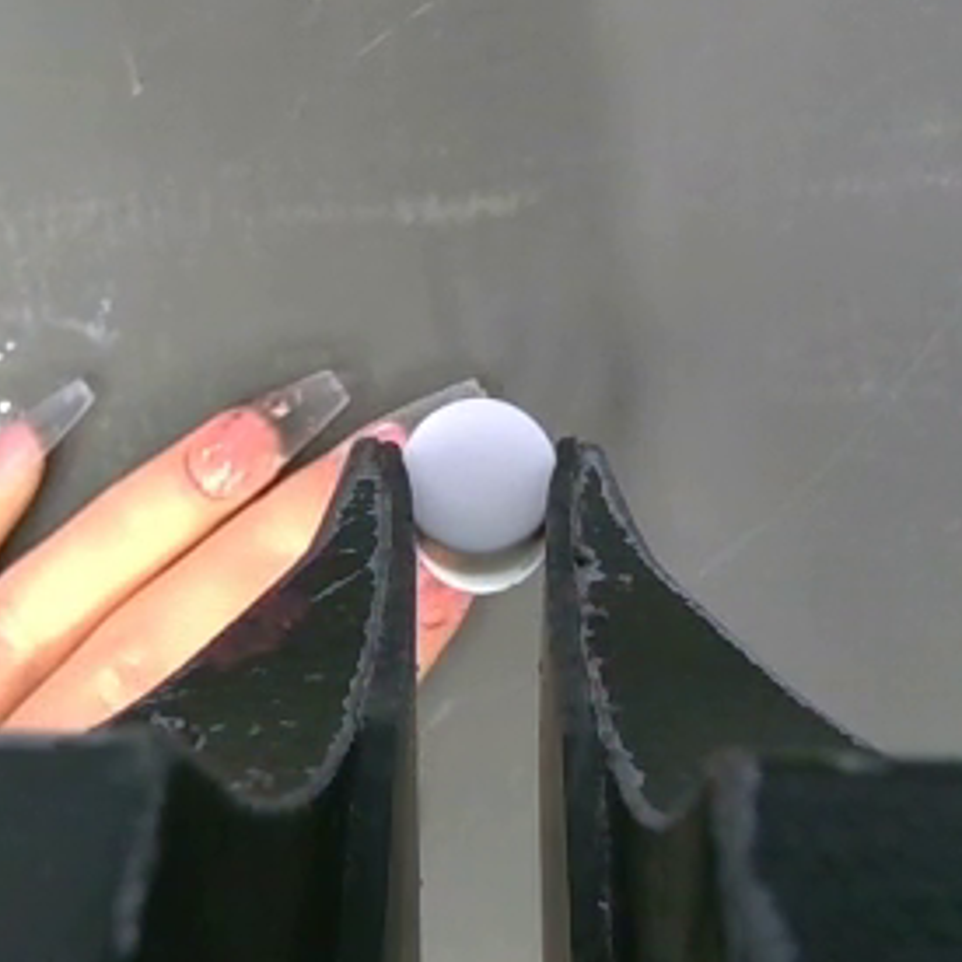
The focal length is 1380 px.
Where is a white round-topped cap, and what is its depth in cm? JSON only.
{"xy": [477, 460], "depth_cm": 13.0}
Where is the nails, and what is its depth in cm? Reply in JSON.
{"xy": [306, 400], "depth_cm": 18.8}
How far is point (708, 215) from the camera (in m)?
0.181
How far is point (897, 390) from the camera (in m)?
0.181
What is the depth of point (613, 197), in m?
0.182
